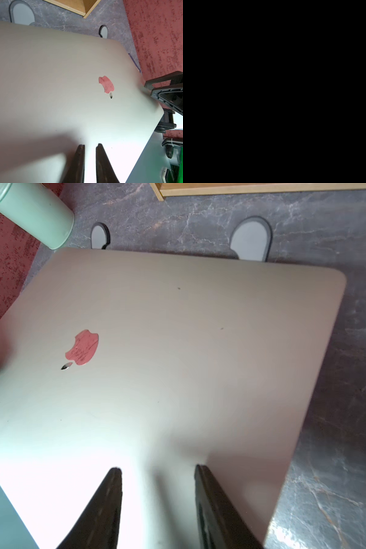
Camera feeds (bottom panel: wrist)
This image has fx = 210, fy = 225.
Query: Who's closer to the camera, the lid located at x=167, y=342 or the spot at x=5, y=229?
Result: It's the lid located at x=167, y=342.
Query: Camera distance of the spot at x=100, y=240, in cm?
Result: 23.2cm from the camera.
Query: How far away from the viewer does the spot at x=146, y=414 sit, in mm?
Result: 123mm.
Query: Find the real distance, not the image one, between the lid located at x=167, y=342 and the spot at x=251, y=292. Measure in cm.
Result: It's about 6.3cm.
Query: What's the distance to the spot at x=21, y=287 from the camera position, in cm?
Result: 57.5cm from the camera.
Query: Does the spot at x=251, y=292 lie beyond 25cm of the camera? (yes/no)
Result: No
